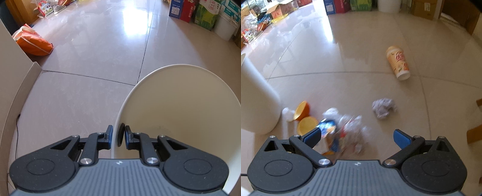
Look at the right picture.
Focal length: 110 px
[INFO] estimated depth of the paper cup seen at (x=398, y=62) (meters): 0.413
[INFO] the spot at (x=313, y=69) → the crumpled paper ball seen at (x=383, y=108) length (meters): 0.377
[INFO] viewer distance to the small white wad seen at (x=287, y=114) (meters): 0.363
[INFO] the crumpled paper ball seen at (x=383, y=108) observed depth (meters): 0.360
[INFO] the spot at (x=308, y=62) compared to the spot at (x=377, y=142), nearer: spot at (x=377, y=142)
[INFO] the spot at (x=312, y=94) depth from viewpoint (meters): 0.437
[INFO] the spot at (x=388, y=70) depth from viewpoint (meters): 0.464
